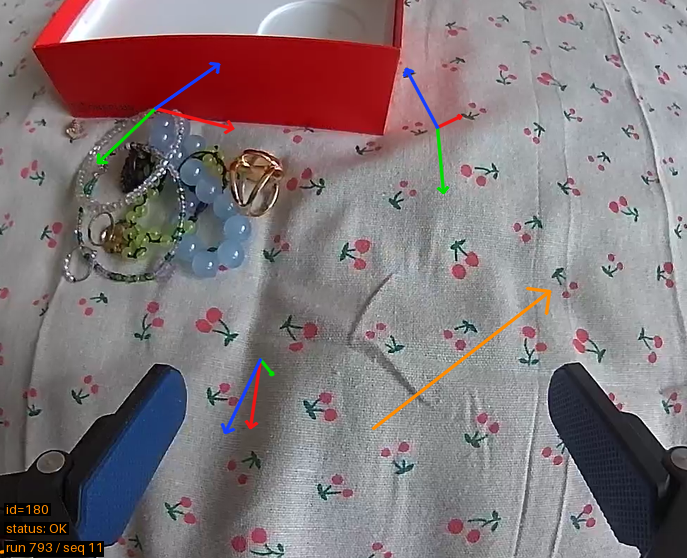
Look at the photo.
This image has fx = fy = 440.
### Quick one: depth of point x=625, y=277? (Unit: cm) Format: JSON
{"value_cm": 17.5}

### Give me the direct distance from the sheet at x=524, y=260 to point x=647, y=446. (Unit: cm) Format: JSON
{"value_cm": 12.3}

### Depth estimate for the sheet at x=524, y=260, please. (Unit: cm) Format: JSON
{"value_cm": 17.9}

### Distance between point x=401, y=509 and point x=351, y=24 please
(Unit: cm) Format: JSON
{"value_cm": 21.1}

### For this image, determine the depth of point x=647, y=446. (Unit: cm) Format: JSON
{"value_cm": 6.5}

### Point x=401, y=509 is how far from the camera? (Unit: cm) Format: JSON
{"value_cm": 14.1}

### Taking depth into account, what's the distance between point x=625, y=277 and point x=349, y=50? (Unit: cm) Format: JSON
{"value_cm": 16.1}

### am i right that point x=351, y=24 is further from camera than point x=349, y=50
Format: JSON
{"value": true}

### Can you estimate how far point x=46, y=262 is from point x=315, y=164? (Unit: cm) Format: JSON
{"value_cm": 14.1}

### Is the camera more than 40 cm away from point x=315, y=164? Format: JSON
{"value": false}

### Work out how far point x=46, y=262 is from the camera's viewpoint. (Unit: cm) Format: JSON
{"value_cm": 17.5}

